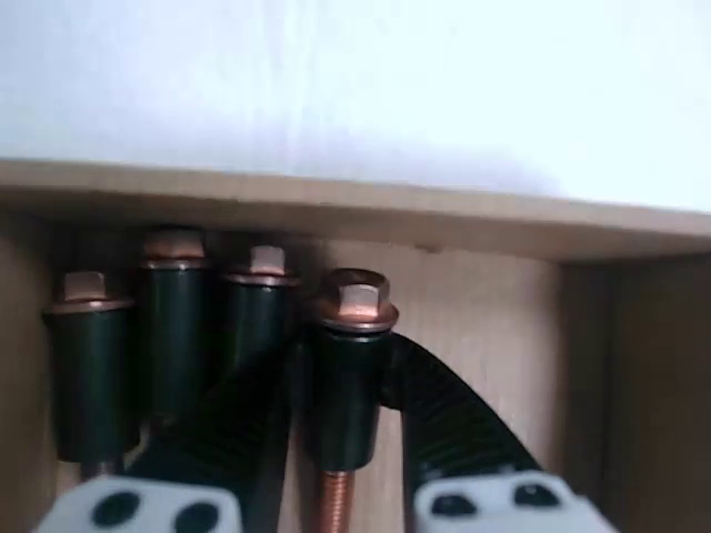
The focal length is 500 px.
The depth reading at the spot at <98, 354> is 12 cm.
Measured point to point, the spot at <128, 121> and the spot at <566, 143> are 12 cm apart.
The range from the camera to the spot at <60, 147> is 14 cm.
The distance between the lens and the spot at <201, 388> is 12 cm.
